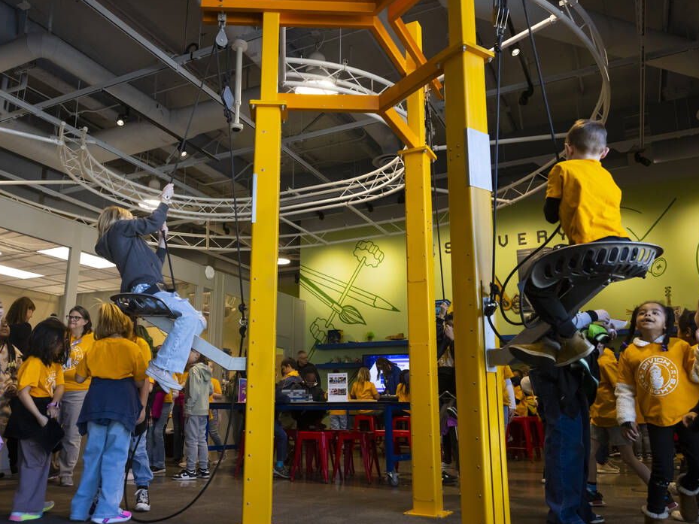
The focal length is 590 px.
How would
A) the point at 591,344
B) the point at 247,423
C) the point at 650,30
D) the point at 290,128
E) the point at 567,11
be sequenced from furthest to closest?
the point at 290,128 > the point at 650,30 > the point at 567,11 > the point at 247,423 > the point at 591,344

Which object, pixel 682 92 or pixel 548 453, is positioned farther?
pixel 682 92

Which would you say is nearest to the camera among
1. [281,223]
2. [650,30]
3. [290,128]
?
[650,30]

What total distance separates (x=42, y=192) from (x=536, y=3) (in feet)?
33.2

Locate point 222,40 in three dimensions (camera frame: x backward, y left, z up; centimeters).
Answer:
(-358, 78, 135)

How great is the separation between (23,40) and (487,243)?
23.9 feet

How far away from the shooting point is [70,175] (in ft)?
30.2

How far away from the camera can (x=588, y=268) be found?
234 centimetres

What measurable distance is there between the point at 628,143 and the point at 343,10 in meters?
9.18

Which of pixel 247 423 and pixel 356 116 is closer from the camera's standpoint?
pixel 247 423

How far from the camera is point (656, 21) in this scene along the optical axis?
857 cm

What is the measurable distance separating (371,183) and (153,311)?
25.8 feet

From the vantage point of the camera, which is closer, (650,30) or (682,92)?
(650,30)

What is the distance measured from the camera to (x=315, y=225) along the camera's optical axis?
614 inches

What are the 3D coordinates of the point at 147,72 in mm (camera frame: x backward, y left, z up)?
(-7905, 2741, 2573)

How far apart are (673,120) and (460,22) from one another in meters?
9.42

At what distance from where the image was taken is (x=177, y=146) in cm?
1121

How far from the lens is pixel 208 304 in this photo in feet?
38.5

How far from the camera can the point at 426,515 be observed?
12.2ft

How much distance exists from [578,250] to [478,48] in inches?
51.1

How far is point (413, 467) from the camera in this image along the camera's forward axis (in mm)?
3816

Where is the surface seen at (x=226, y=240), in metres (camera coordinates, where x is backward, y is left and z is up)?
(-15.51, 3.27, 0.58)

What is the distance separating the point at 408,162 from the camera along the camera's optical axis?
4209 mm
